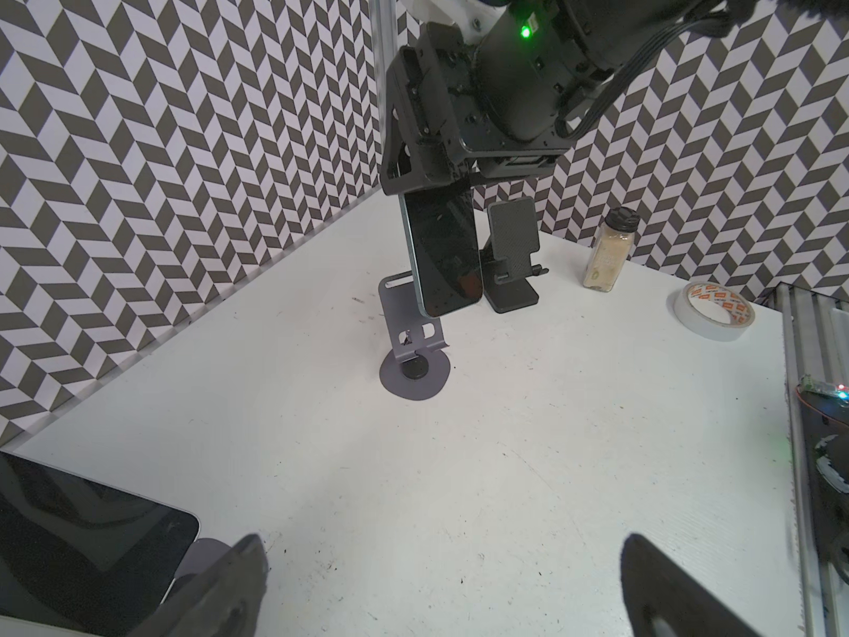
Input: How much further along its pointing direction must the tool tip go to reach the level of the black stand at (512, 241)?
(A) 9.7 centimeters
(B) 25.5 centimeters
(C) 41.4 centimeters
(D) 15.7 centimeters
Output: C
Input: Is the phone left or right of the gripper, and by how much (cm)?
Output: Right: 1.2 centimeters.
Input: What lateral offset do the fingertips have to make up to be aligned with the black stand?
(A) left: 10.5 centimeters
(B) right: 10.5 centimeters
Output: B
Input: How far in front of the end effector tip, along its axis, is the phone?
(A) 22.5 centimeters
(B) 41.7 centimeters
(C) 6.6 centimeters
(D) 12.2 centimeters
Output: A
